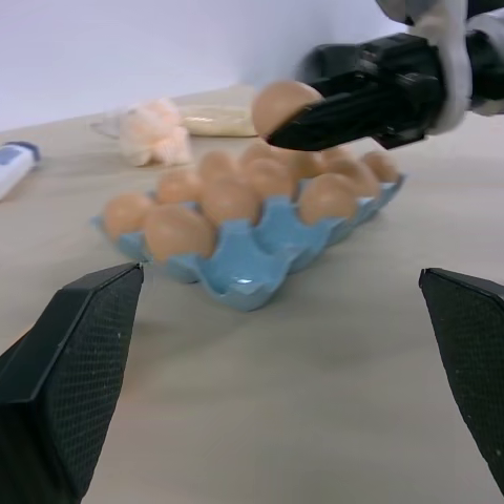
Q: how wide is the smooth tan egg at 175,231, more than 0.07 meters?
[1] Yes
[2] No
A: [2]
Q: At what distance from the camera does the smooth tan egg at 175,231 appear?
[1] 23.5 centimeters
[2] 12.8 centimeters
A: [1]
